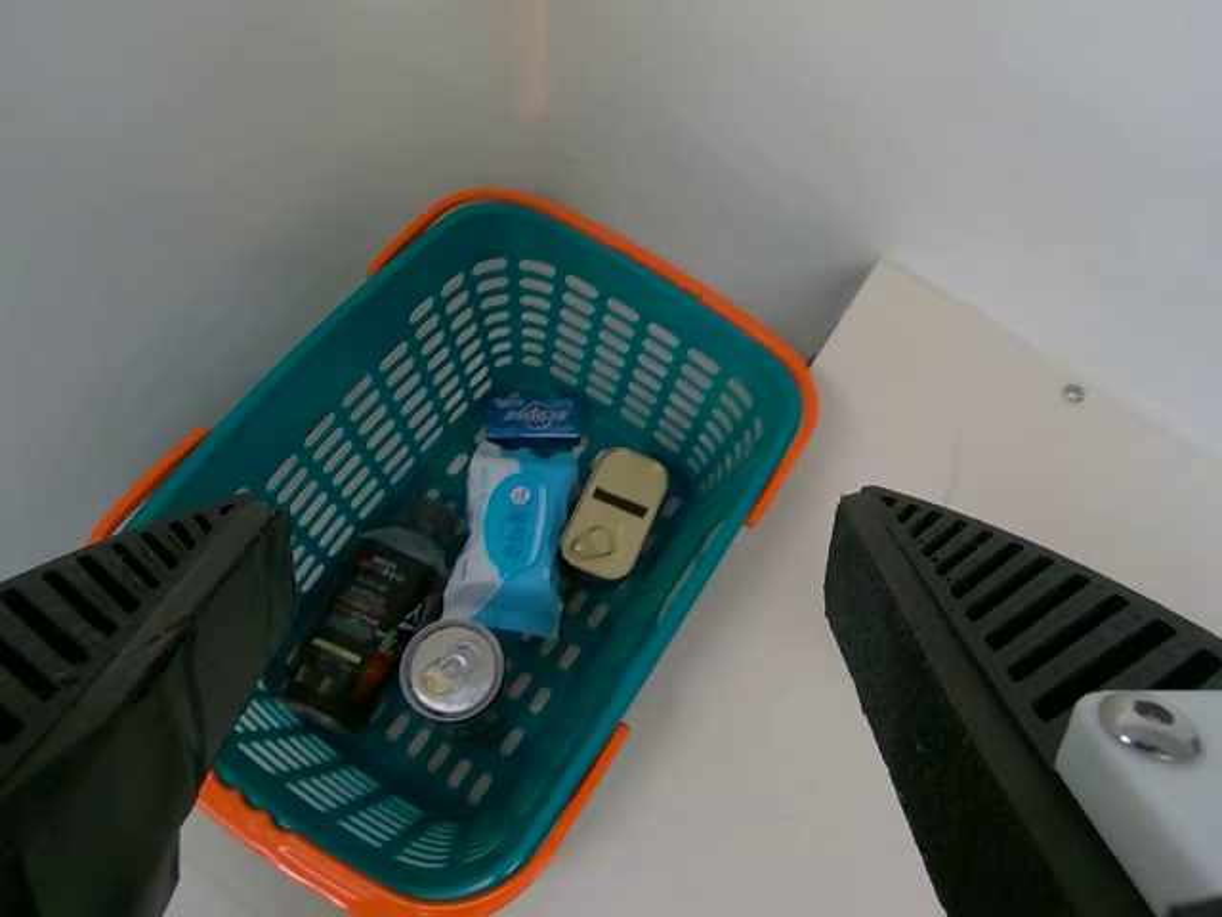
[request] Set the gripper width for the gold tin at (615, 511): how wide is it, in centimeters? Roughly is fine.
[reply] 6 centimeters
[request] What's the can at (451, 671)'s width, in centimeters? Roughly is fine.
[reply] 6 centimeters
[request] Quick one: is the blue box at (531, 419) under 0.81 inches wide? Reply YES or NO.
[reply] NO
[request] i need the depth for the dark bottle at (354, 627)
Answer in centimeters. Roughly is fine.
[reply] 48 centimeters
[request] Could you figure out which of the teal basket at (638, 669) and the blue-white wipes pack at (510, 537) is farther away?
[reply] the blue-white wipes pack
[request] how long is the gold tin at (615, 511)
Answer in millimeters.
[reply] 99 millimeters
